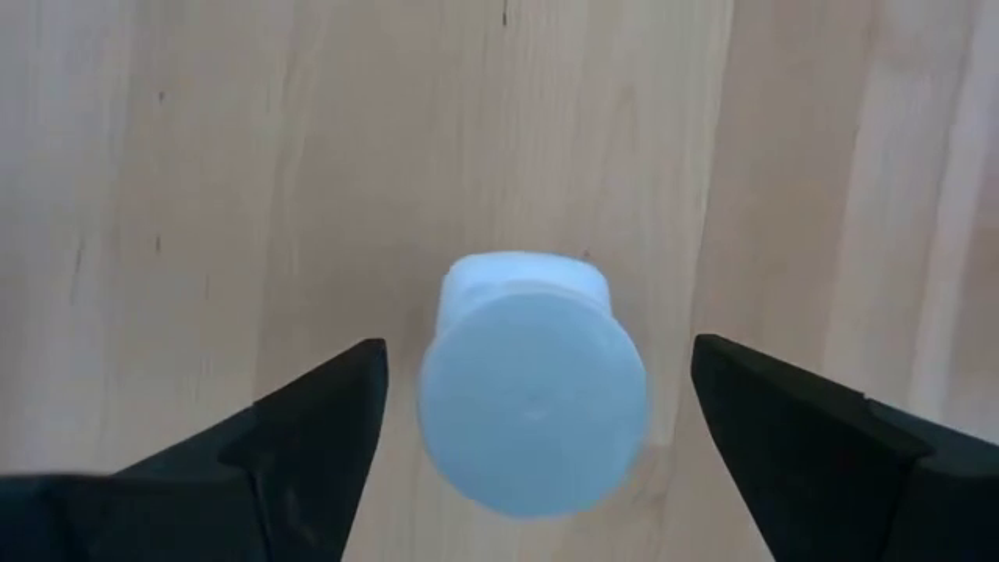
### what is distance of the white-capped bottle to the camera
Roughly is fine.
8 cm, roughly.

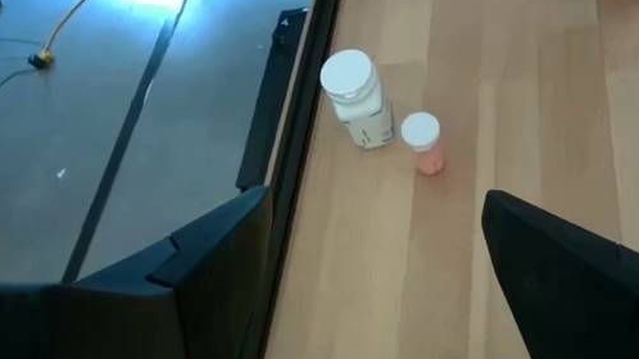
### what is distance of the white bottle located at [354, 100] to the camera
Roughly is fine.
30 cm, roughly.

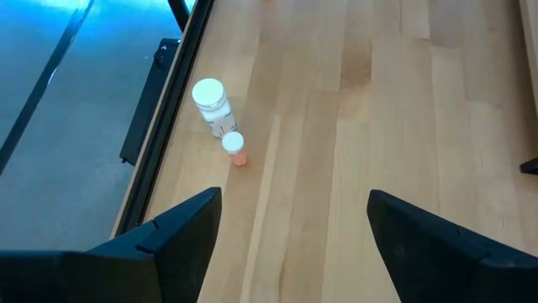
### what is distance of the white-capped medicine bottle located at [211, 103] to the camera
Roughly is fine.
33 cm, roughly.

